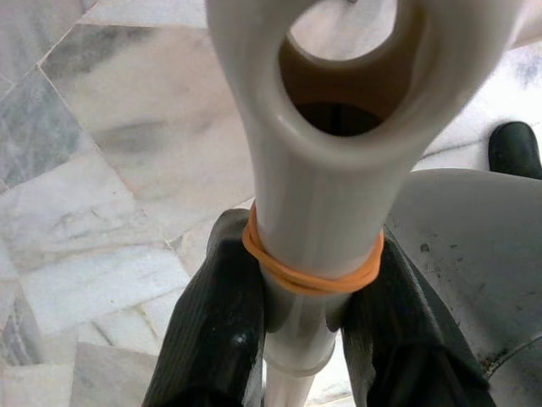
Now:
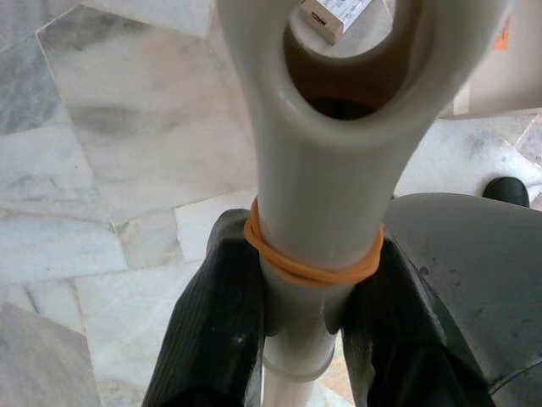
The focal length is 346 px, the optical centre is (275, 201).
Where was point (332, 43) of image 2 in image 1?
[353, 1]
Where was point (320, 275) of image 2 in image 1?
moved
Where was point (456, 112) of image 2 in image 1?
hidden
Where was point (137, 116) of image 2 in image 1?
[165, 126]
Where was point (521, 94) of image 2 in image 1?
out of view
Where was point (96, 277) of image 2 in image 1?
[162, 298]
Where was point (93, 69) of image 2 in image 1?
[107, 89]
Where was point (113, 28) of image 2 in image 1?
[117, 40]
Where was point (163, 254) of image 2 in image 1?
hidden
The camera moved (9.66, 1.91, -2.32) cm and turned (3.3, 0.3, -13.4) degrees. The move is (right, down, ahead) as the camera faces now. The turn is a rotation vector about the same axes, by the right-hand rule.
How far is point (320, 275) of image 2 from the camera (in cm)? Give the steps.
Same point in image 1: it moved, so can't triangulate
Depth by eye ≈ 6.0 cm
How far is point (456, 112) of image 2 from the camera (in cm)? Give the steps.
Same point in image 1: hidden, so can't triangulate
Depth by eye ≈ 57.5 cm
